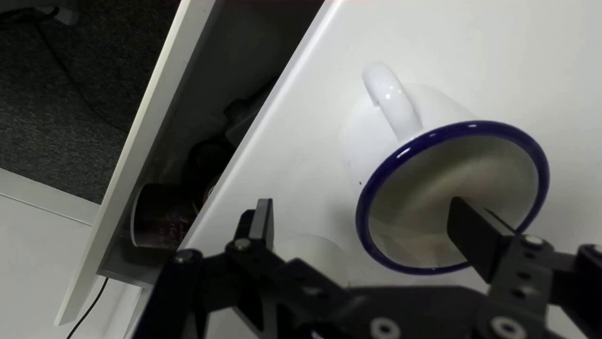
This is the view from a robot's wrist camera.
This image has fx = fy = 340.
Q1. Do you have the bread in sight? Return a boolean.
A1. False

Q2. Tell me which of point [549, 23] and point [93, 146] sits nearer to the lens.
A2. Point [549, 23] is closer.

